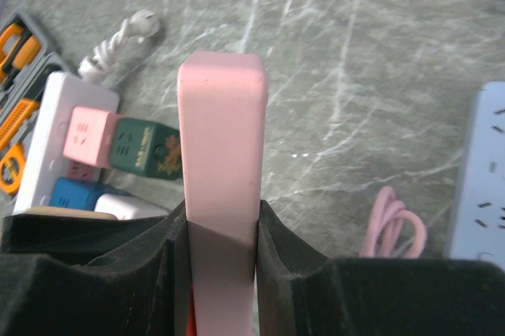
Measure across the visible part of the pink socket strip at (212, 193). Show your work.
Physical size: about 2.6 cm
Endpoints: (184, 193), (259, 193)
Apparent size = 259 - 184 = 75 px
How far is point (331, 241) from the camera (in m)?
0.28
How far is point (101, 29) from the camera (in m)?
0.43
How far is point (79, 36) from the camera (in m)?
0.44
